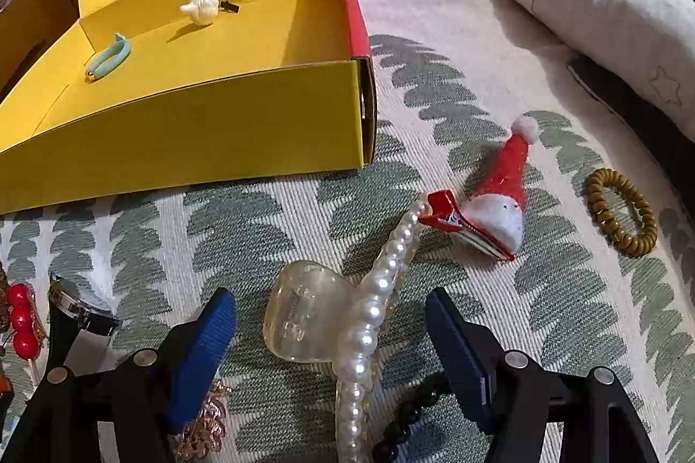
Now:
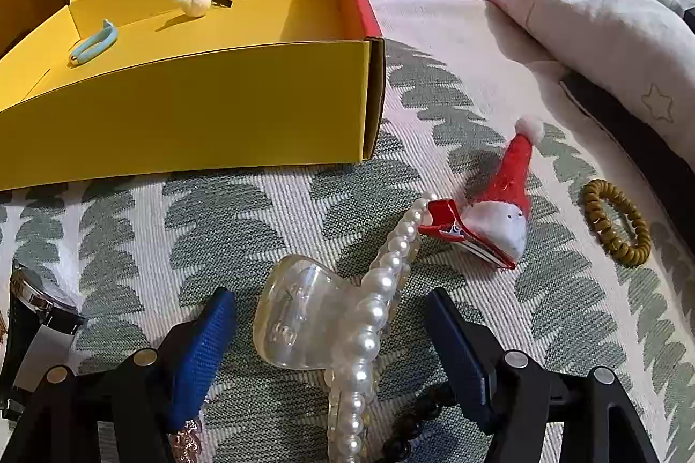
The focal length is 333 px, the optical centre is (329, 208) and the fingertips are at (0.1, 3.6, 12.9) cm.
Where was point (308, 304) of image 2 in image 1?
[314, 303]
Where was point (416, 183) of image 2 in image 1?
[417, 183]
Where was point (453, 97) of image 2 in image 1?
[456, 92]
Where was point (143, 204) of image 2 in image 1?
[167, 215]
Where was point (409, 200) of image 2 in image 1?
[410, 200]
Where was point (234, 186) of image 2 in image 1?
[248, 194]
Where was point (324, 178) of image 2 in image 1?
[329, 183]
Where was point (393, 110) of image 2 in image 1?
[395, 111]
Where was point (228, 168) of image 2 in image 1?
[241, 178]
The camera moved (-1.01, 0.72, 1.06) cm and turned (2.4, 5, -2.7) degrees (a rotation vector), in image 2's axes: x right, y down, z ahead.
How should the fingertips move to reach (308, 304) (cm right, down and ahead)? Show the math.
Same point in image 1: (314, 303)
Lens distortion: small
Without the rotation = (314, 303) rotated by (-2.4, -5, 2.7) degrees = (279, 318)
Parallax in x = 279 − 308 = -29 px
Pixels from centre = 279 − 329 = -50 px
Depth = (focal length × move right − pixels from centre × move ahead) / parallax = (333 × (-1.01) − (-50) × 1.06) / (-29) = (-336.33 − (-53)) / (-29) = -283.33 / (-29) = 9.8 cm
Right of the camera = (x − centre x) × depth / focal length = (308 − 329) × 9.8 / 333 = -0.6 cm
Down from the camera = (y − centre y) × depth / focal length = (304 − 208) × 9.8 / 333 = 2.8 cm
From the fingertips = (right, down, depth) − fingertips = (-0.6, 2.8, 9.8) − (0.1, 3.6, 12.9) = (-0.7, -0.8, -3.1) cm
Is that point where the fingertips would close? maybe
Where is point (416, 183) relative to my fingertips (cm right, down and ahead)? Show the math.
Same point in image 1: (417, 183)
Lens distortion: small
Without the rotation = (417, 183) rotated by (-2.4, -5, 2.7) degrees = (387, 201)
Parallax in x = 387 − 416 = -29 px
Pixels from centre = 387 − 329 = 58 px
Depth = (focal length × move right − pixels from centre × move ahead) / parallax = (333 × (-1.01) − 58 × 1.06) / (-29) = (-336.33 − 61.48) / (-29) = -397.81 / (-29) = 13.7 cm
Right of the camera = (x − centre x) × depth / focal length = (416 − 329) × 13.7 / 333 = 3.6 cm
Down from the camera = (y − centre y) × depth / focal length = (183 − 208) × 13.7 / 333 = -1.0 cm
From the fingertips = (right, down, depth) − fingertips = (3.6, -1.0, 13.7) − (0.1, 3.6, 12.9) = (3.5, -4.6, 0.8) cm
Is that point where the fingertips would close? no
